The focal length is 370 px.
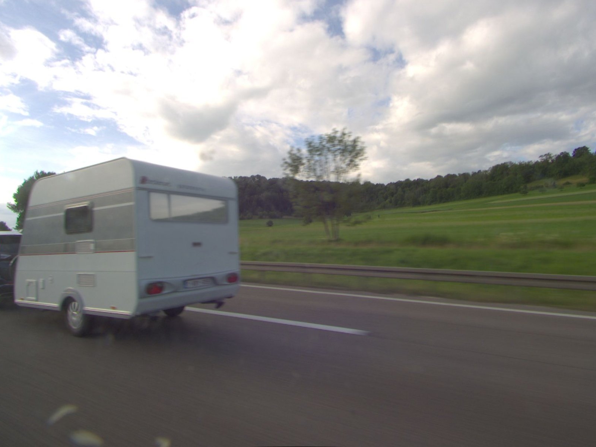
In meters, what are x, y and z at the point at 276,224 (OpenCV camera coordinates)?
(-0.35, 0.01, 5.73)

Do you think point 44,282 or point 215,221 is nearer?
point 215,221

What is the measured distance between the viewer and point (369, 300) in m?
9.15

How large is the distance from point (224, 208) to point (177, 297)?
1.26 meters

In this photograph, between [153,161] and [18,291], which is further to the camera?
[18,291]

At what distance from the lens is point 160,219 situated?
14.7 ft

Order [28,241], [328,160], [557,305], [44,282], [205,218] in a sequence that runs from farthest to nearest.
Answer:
[328,160]
[557,305]
[28,241]
[44,282]
[205,218]

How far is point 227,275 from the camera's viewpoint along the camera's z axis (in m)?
4.63

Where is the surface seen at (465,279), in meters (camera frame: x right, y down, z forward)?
(4.30, 1.38, 9.42)

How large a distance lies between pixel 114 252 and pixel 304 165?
87.3 feet

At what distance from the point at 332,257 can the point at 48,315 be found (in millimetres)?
13492

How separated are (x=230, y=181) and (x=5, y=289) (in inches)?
212

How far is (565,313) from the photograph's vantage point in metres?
7.77

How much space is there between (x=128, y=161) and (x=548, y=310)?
8.78 metres

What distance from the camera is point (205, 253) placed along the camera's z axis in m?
4.35

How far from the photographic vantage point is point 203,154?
14.9 ft

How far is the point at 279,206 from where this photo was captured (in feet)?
19.2

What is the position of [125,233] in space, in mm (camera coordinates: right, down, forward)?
(-2280, 131, 4818)

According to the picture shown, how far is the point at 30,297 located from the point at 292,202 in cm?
2784

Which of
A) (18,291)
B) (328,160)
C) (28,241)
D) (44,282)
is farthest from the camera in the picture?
(328,160)

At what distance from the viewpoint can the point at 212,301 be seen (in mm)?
4269

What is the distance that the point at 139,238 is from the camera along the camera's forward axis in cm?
469
